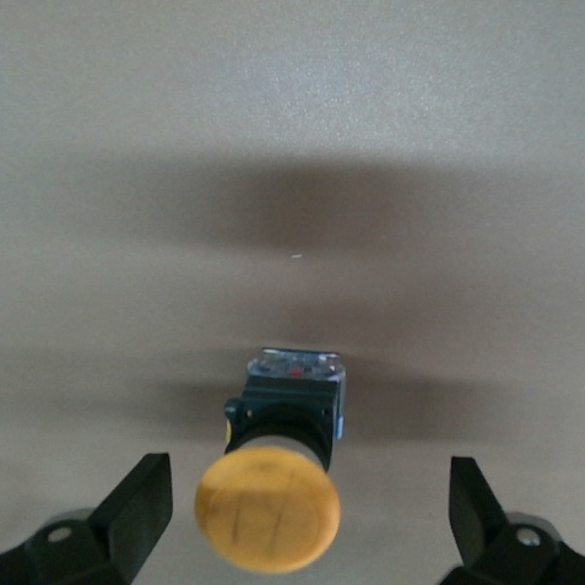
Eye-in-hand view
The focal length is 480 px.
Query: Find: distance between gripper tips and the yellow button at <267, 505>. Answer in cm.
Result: 4.5cm
